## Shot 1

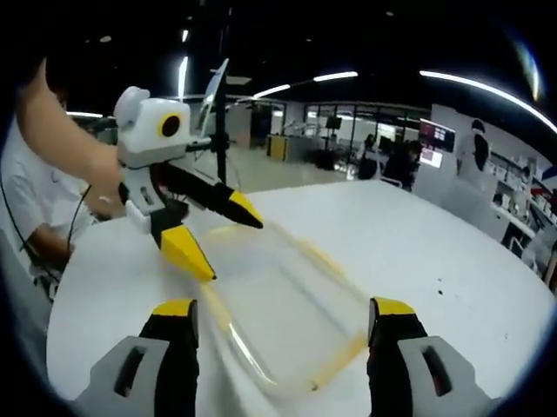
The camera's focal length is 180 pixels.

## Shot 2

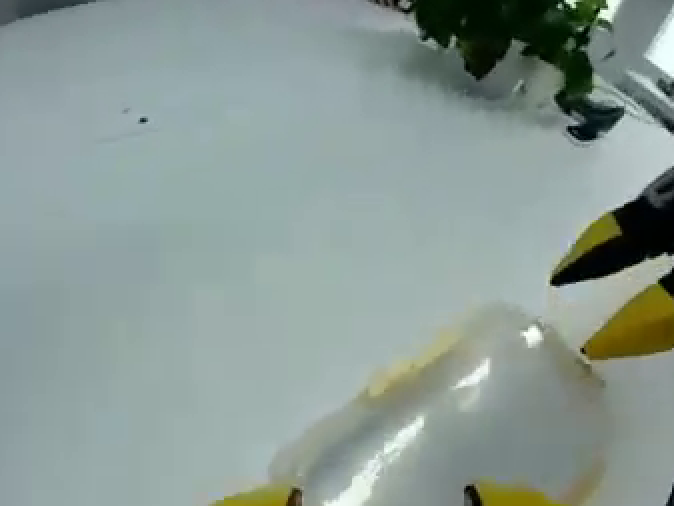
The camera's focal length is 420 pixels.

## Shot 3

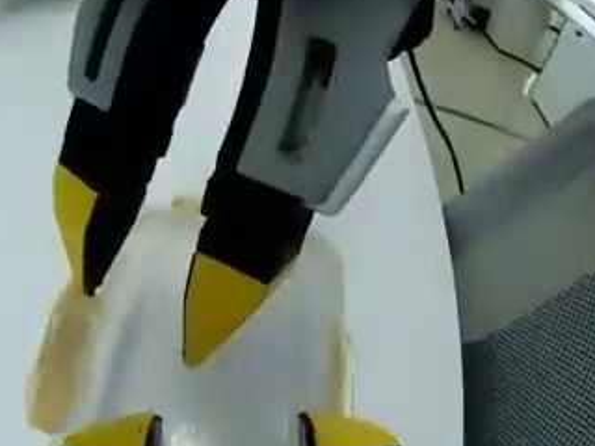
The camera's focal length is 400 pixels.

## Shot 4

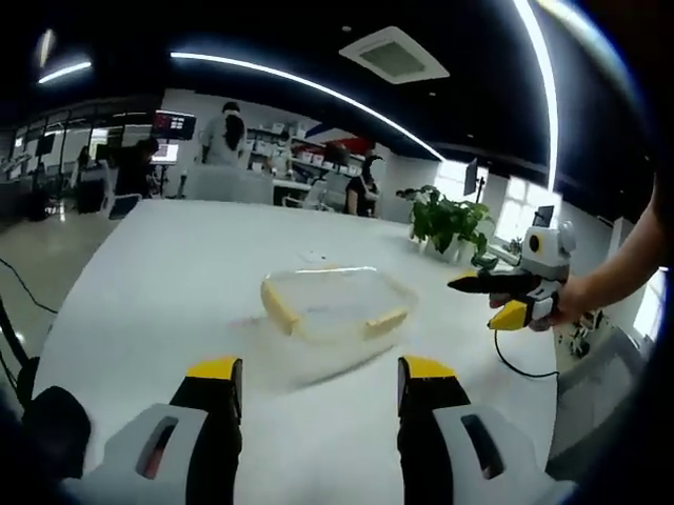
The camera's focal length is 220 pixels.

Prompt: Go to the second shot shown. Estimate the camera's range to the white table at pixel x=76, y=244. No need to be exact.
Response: around 28 centimeters

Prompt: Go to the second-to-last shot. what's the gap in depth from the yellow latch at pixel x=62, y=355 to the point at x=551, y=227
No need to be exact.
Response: around 7 centimeters

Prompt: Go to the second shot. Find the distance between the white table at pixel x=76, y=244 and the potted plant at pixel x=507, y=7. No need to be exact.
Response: around 64 centimeters

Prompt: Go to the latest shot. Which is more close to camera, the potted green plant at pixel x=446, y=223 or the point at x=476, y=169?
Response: the potted green plant at pixel x=446, y=223

